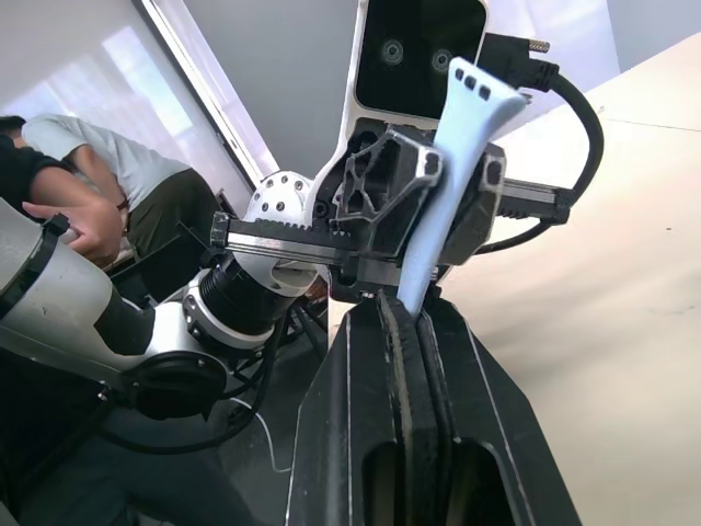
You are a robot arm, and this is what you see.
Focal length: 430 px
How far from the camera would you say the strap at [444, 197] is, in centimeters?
In camera coordinates, the strap at [444, 197] has a depth of 7.8 cm.
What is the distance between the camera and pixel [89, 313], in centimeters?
Pixel [89, 313] appears at a camera distance of 24.6 cm.
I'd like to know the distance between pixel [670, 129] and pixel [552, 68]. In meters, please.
The real-world distance between pixel [670, 129] and pixel [552, 68] is approximately 0.363 m.
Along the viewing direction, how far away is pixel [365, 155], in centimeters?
Pixel [365, 155] lies at roughly 12.2 cm from the camera.
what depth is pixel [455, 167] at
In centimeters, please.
From where the picture was taken, pixel [455, 167] is about 7.5 cm away.
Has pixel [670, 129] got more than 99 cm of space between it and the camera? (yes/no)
No
